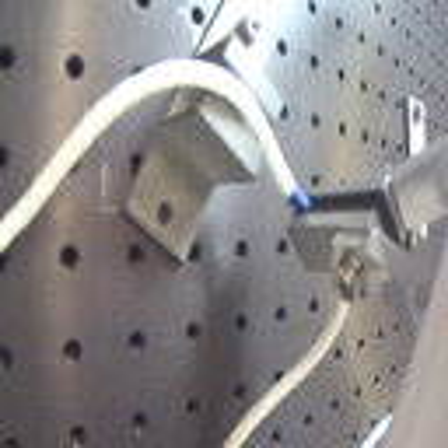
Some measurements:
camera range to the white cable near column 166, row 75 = 9.6 cm
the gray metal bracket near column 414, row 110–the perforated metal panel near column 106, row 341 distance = 25.7 cm
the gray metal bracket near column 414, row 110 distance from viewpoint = 26.2 cm
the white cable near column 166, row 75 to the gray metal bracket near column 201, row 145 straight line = 3.5 cm
